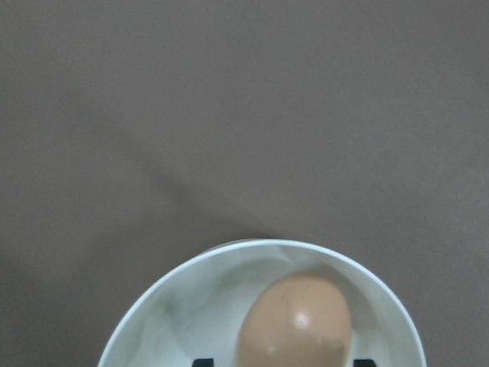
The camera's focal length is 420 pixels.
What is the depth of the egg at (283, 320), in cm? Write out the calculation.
Physical size ≈ 4.1 cm
Opposite edges: (245, 320), (350, 320)
Size in the image = 350 − 245 = 105 px
Depth = focal length × physical size / size in the image = 420 × 4.1 / 105 = 16.4 cm
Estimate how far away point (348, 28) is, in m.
0.188
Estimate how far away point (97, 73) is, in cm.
17.6
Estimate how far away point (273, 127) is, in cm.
18.6
